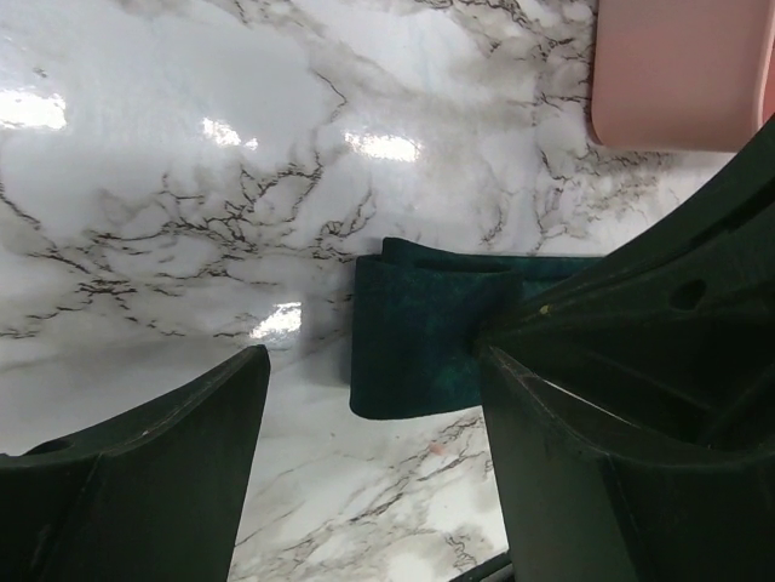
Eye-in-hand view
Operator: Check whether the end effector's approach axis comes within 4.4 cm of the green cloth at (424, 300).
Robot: Yep.
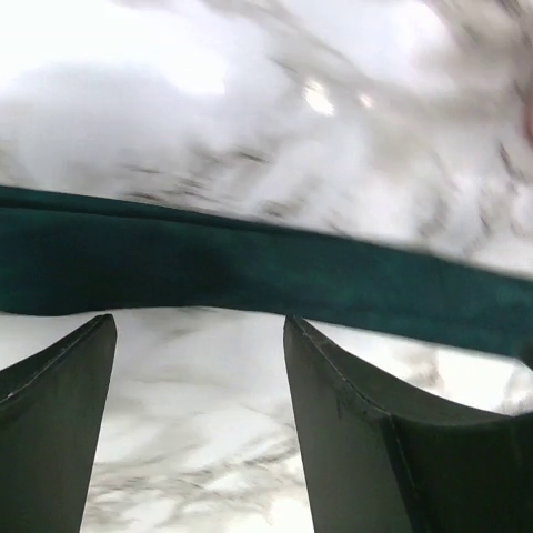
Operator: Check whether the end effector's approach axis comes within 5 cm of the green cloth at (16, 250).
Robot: Nope.
